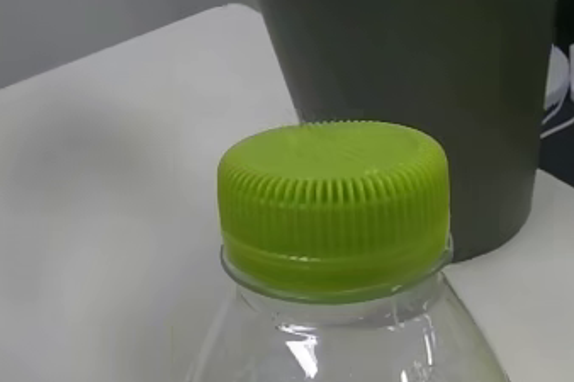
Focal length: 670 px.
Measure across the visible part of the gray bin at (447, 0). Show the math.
Real size ≈ 17.2 cm
Edges: (265, 20), (547, 64)
Apparent size = √((547 - 265)² + (64 - 20)²) = 285 px
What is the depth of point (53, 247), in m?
0.57
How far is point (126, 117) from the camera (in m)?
0.73
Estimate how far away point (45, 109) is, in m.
0.78
